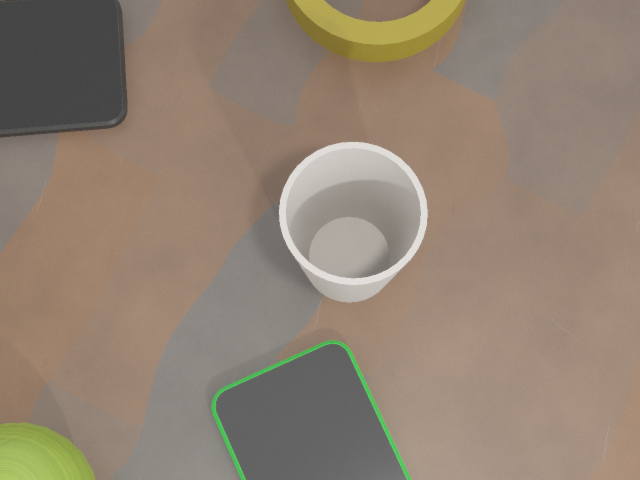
The cup at pixel (x=352, y=218) — depth? Tell me briefly. -> 701 mm from the camera.
Between the cup at pixel (x=352, y=218) and the spot at pixel (x=250, y=430), how far is it? Tell me briefly. -> Straight line: 120 mm.
How far would I have to move to get from the spot at pixel (x=243, y=462) to the spot at pixel (x=73, y=463) in a straight line? Tell me briefly. -> That's roughly 87 mm.
I'd like the distance from the camera to the spot at pixel (x=243, y=462). Tell me briefly. -> Looks like 666 mm.
i need the depth for the spot at pixel (x=122, y=414)
Tell me briefly. -> The spot at pixel (x=122, y=414) sits about 680 mm away.
